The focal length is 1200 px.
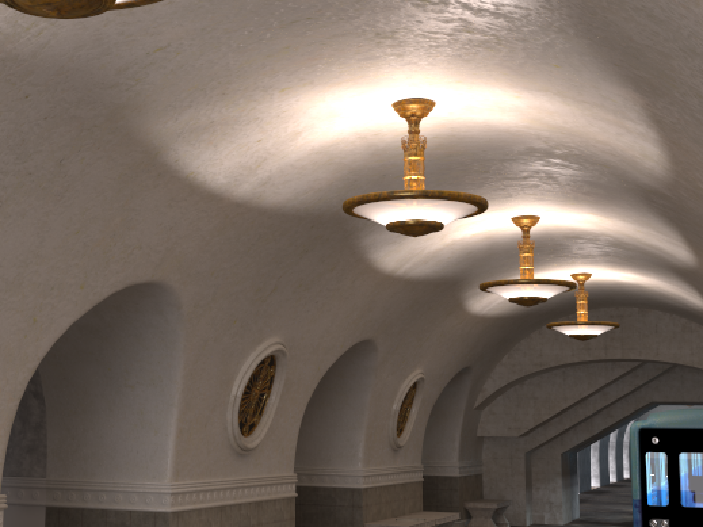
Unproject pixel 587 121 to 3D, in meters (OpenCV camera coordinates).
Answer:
(1.57, -0.96, 8.25)

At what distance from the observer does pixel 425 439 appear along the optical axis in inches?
878

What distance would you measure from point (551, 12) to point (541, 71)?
1.32 m

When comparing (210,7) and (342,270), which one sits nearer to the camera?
(210,7)

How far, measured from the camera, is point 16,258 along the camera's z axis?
760 cm

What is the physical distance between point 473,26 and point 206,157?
250cm

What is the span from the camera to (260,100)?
7.96m

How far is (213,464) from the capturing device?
11.6 meters

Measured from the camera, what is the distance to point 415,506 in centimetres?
1901

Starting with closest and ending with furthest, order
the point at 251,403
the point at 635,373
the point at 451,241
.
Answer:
the point at 251,403 < the point at 451,241 < the point at 635,373

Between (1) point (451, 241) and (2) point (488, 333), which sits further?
(2) point (488, 333)

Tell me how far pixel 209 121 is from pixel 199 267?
2.21 m

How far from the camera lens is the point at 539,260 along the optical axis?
53.2 ft

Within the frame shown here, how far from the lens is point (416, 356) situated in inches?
689

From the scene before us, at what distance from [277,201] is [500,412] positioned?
1433 centimetres

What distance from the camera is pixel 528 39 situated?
6.68m

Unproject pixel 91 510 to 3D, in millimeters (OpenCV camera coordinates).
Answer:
(-2387, 2270, 10928)

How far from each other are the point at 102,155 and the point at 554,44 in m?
2.88

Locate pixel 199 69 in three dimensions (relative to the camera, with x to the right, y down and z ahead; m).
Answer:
(-0.91, -1.17, 7.18)

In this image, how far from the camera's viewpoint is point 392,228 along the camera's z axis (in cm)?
842

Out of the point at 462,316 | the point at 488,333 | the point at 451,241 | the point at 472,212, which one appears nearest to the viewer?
the point at 472,212

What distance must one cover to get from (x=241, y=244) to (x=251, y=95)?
2.59 metres

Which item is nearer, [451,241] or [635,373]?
[451,241]
